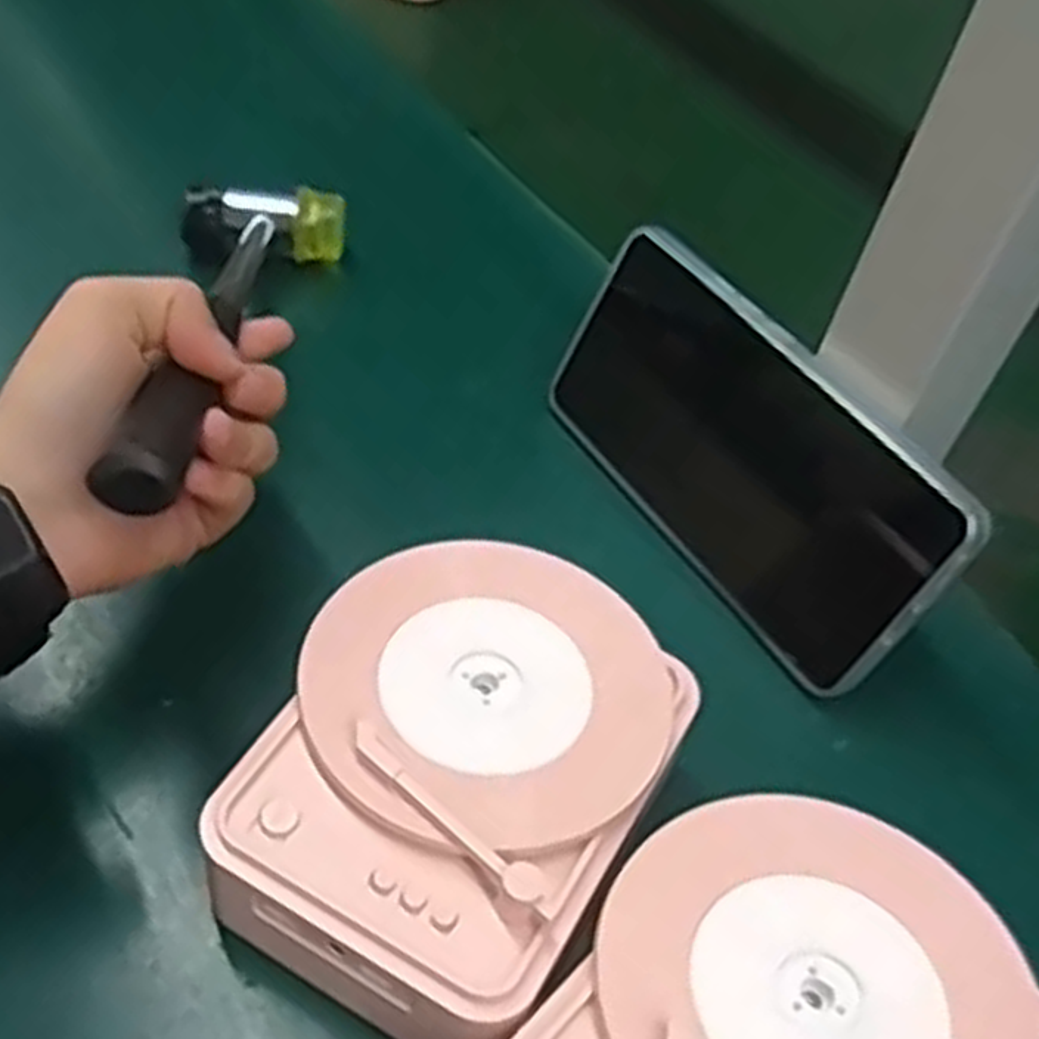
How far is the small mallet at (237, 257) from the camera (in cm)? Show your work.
Opposite edges: (270, 192), (157, 514)
Physical span: about 11.7 cm
Span in the image = sqrt((270 - 157)^2 + (514 - 192)^2) = 341 px
Focal length: about 1160 px
Distance = focal length * physical span / span in the image = 1160 * 11.7 / 341 = 39.8 cm
